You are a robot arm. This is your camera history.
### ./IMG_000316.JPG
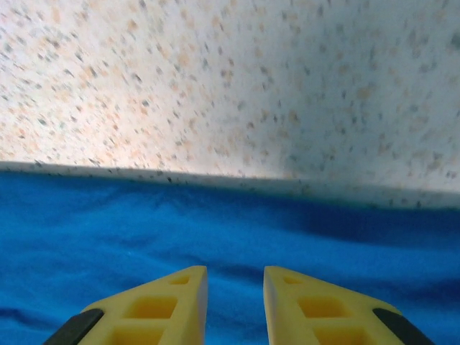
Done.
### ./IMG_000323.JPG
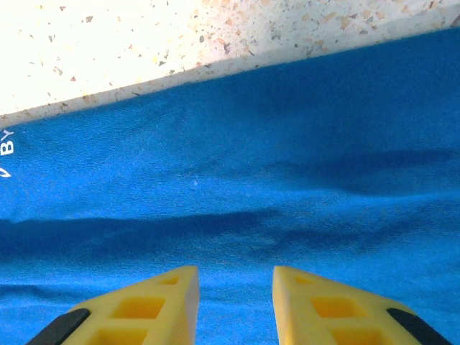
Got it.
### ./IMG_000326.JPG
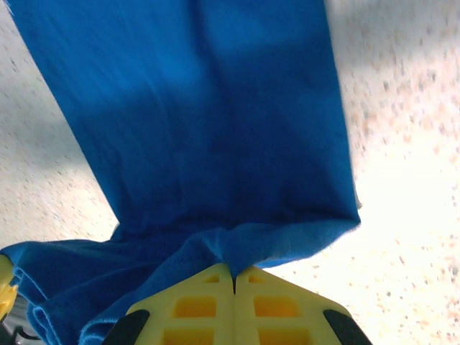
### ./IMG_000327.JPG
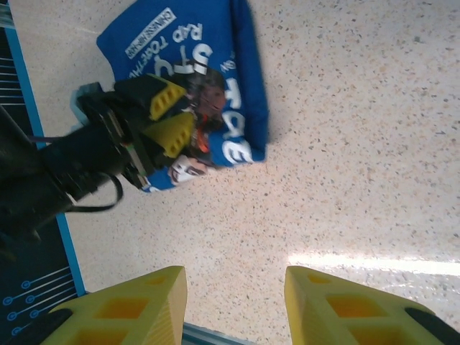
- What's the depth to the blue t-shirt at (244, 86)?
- around 27.7 cm
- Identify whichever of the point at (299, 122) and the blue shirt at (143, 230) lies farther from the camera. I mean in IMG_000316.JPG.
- the blue shirt at (143, 230)
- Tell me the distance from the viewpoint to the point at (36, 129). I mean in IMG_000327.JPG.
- around 68.9 cm
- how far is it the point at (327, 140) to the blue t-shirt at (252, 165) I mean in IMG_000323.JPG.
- around 3.1 cm
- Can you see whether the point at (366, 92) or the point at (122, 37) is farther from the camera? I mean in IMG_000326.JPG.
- the point at (122, 37)
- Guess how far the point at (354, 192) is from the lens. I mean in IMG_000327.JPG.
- around 24.3 cm
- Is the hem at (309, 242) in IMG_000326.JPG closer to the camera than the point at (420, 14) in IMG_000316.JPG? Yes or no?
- no
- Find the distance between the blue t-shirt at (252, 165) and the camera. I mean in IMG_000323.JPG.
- around 11.5 cm
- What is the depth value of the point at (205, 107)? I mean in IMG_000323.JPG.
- around 11.0 cm
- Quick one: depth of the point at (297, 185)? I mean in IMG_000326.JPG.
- around 17.5 cm
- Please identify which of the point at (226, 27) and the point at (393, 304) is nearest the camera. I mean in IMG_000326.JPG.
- the point at (226, 27)
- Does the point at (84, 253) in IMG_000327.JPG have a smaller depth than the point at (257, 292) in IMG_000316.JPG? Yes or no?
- no
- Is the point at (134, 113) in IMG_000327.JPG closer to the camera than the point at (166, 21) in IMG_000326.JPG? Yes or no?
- no
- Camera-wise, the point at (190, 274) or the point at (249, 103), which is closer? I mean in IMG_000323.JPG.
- the point at (190, 274)
